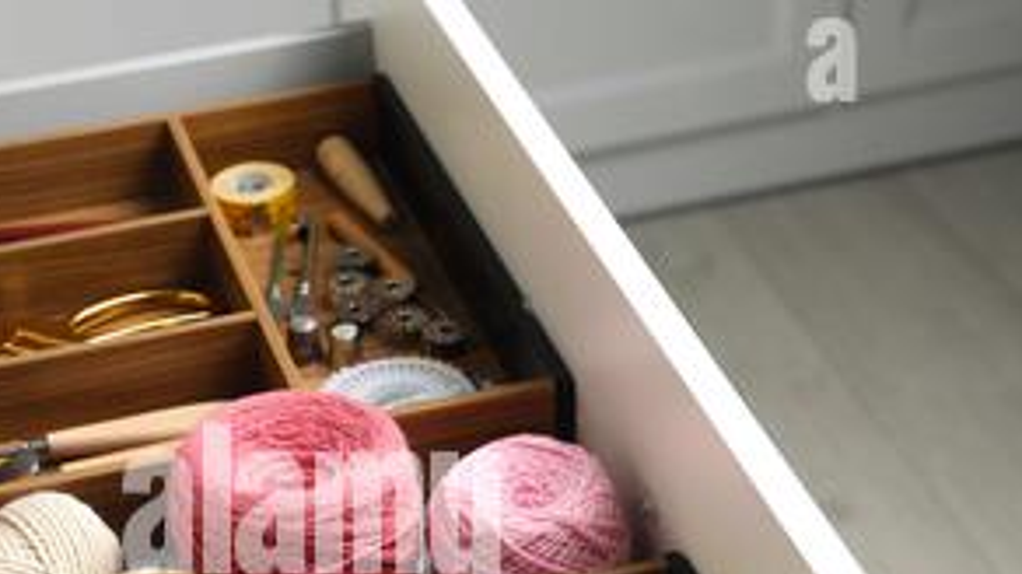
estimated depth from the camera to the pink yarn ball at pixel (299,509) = 129.2 centimeters
